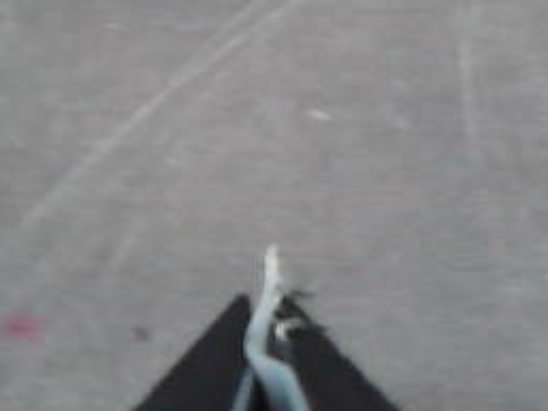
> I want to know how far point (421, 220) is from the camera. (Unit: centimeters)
Its depth is about 33.3 cm.
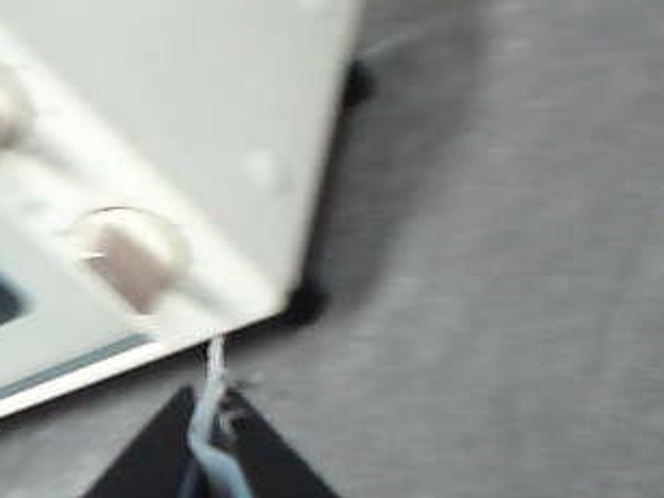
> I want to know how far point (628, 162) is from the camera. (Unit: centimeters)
Its depth is about 33.4 cm.
